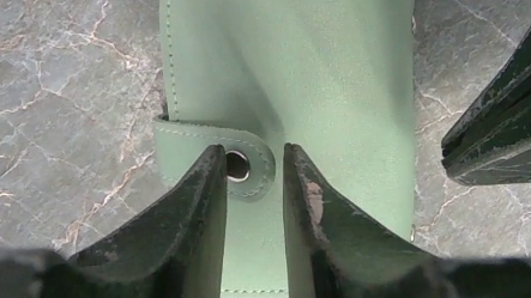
can u tell if the green wallet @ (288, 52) is left or right of gripper
right
Quick one: depth of the green wallet? I need it in millimeters.
152
